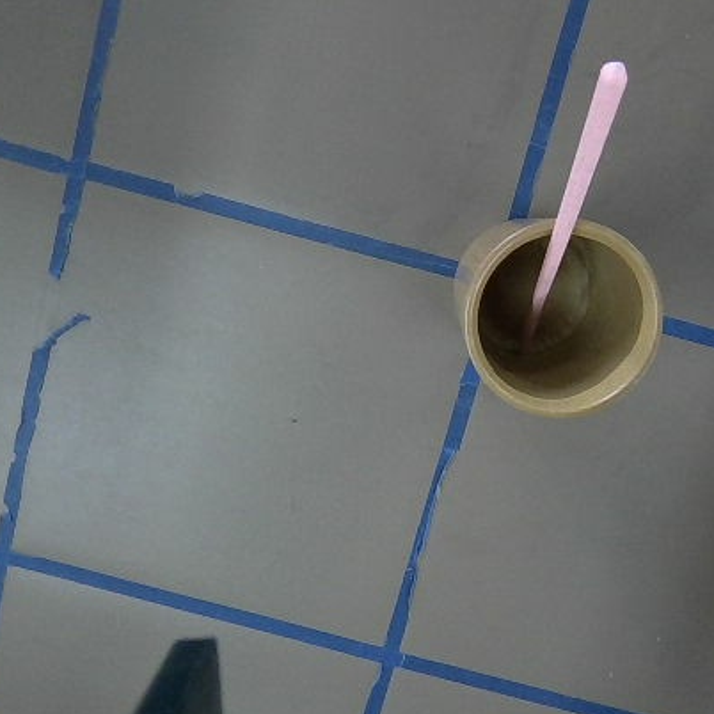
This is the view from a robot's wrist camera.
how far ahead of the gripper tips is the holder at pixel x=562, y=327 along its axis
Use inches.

11.7 inches

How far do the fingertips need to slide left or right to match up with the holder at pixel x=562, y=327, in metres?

right 0.073 metres

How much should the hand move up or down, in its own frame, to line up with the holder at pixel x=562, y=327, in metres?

up 0.039 metres

